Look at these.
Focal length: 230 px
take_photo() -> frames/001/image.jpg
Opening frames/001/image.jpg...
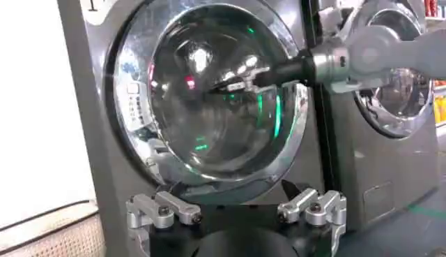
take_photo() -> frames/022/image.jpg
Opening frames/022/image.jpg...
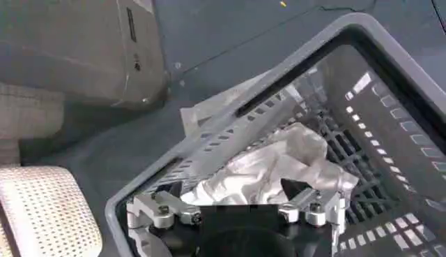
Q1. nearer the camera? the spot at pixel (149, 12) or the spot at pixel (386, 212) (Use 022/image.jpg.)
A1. The spot at pixel (386, 212)

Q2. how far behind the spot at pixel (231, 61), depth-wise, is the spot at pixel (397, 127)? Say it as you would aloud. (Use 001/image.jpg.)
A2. Two hundred forty-five millimetres

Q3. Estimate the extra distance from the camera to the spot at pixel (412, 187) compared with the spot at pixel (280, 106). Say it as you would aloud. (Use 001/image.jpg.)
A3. Two hundred ninety-five millimetres

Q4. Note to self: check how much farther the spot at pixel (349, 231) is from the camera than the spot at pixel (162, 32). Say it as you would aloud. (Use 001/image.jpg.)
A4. Three hundred twenty-one millimetres

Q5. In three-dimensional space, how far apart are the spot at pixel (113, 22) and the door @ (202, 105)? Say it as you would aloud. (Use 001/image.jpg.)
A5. Two hundred sixty-two millimetres

